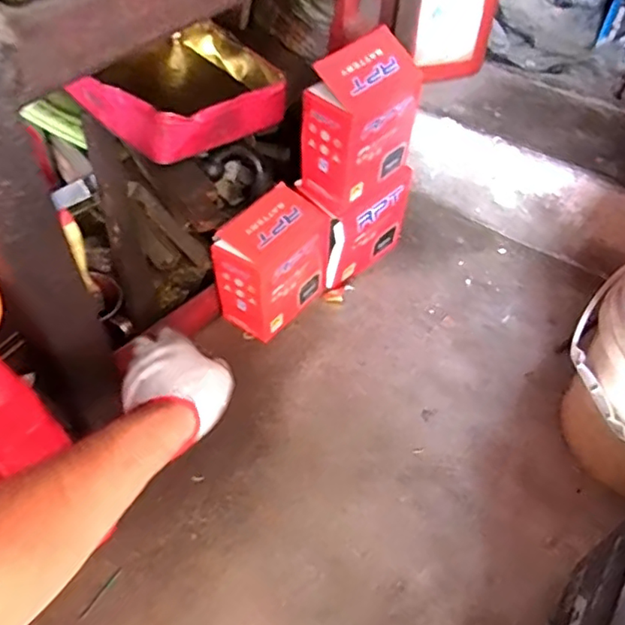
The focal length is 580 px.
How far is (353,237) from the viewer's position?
0.762 metres

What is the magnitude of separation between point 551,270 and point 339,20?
1.570 feet

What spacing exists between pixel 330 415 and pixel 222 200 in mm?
347

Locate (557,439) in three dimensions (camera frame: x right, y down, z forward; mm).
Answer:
(293, 152, 695)

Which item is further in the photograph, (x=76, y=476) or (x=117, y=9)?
(x=117, y=9)

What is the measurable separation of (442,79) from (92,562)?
2.683 feet

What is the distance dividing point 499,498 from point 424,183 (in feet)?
1.700

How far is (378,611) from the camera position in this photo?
0.560 m

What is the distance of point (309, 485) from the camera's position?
642 millimetres

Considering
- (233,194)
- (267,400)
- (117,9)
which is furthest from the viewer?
(233,194)

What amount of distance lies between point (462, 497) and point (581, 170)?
0.472 metres

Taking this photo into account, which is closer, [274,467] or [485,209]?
[274,467]

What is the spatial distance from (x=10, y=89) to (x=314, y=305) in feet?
1.681

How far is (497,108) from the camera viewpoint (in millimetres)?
868

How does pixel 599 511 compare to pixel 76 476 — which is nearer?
pixel 76 476

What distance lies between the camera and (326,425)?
2.267 feet

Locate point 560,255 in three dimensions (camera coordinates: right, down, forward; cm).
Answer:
(38.1, -8.8, 89.1)

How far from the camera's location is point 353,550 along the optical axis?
598 mm

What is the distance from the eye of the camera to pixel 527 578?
0.584 metres

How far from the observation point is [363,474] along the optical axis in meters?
0.653

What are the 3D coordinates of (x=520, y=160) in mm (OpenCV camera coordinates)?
(298, -218, 829)

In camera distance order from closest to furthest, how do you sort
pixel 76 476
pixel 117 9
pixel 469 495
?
pixel 76 476
pixel 117 9
pixel 469 495

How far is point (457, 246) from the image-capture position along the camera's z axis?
0.901 meters
